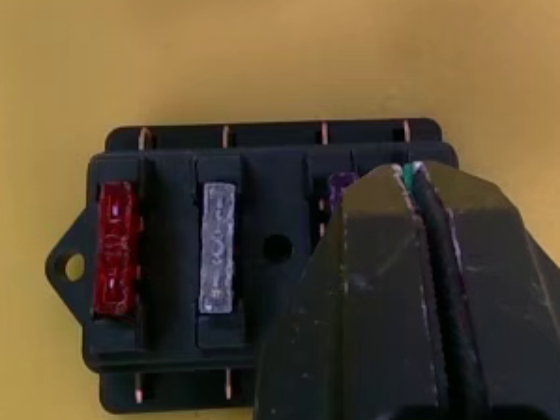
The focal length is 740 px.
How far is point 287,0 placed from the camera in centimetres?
14.8

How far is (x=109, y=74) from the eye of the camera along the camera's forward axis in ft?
0.489

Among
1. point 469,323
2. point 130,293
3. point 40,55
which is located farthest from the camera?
point 40,55

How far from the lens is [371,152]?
130 millimetres

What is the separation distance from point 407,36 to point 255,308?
0.061 meters

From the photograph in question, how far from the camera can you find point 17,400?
137mm

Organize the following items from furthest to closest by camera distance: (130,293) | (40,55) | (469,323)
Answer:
(40,55) → (130,293) → (469,323)

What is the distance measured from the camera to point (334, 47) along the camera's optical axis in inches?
5.68

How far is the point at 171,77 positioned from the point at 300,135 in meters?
0.030

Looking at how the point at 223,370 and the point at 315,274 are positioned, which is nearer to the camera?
the point at 315,274

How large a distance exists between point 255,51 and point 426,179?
0.224 ft

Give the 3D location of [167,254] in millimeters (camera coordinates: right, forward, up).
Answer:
(-19, 129, -7)

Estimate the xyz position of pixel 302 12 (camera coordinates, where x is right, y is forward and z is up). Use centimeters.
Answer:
(0.5, 14.7, 4.0)

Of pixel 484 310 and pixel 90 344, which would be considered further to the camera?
pixel 90 344

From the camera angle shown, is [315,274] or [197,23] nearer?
[315,274]

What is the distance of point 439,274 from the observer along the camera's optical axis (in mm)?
72

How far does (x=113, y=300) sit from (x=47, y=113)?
0.047 m

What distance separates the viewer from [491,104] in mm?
137

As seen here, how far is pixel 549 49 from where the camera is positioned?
0.138 meters

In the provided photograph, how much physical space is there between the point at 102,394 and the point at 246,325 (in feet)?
0.094

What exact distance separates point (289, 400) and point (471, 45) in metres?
0.099

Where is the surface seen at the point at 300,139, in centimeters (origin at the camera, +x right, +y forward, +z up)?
(0.4, 13.6, 1.3)

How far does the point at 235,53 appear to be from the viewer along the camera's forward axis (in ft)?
0.481
